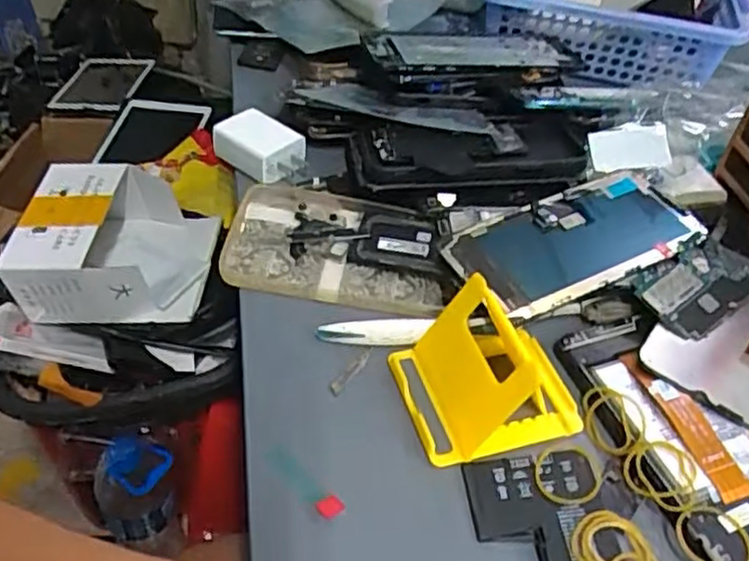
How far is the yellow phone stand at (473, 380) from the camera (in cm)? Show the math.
Opposite edges: (473, 274), (546, 442)
Actual size ≈ 9.0 cm
Apparent size = √((546 − 473)² + (442 − 274)²) = 183 px
Focal length ≈ 710 px
Depth = focal length × actual size ÷ apparent size = 710 × 9.0 ÷ 183 = 34.9 cm
